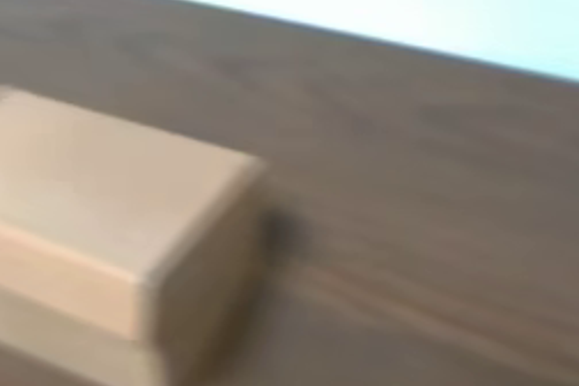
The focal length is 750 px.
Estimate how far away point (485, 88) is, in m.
0.686
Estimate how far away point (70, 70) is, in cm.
73.0
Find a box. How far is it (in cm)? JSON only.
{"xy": [63, 219], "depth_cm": 40.3}
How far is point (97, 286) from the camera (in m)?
0.379
